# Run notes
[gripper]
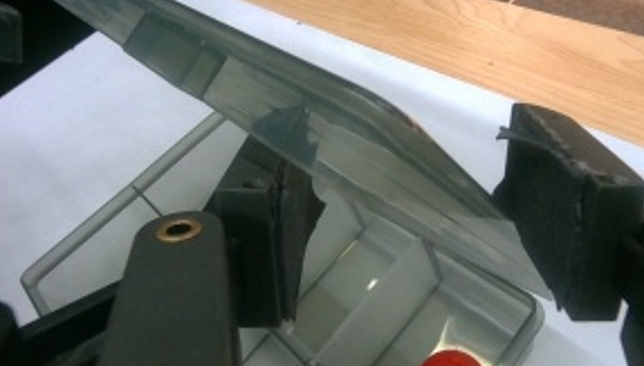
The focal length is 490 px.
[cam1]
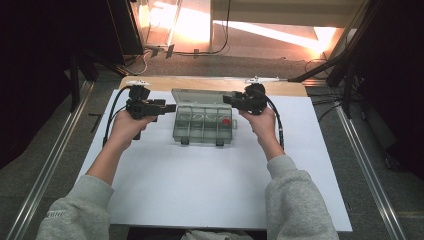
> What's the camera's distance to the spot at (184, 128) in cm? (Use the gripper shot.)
34.8 cm
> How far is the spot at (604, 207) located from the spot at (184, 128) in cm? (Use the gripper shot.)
31.3 cm
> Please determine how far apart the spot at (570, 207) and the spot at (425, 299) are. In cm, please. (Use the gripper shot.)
14.8 cm
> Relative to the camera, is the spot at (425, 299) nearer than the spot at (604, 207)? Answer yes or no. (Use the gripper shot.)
No
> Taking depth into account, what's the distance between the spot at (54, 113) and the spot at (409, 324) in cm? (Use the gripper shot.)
34.6 cm
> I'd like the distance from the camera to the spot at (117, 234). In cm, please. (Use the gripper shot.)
26.5 cm
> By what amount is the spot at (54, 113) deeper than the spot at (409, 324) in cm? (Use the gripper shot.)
20.4 cm
